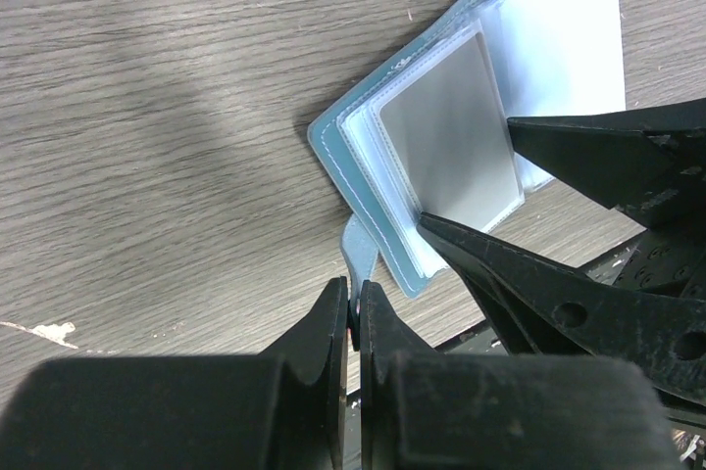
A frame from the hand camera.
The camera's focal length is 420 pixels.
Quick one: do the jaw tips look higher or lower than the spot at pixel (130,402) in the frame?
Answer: In the frame, the jaw tips appear higher than the spot at pixel (130,402).
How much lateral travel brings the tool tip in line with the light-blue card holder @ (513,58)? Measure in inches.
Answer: Roughly 2.8 in right for the light-blue card holder @ (513,58).
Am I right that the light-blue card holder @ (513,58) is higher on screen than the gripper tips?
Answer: Yes.
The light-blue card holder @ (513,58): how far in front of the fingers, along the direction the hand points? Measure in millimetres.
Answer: Estimated 93 mm.
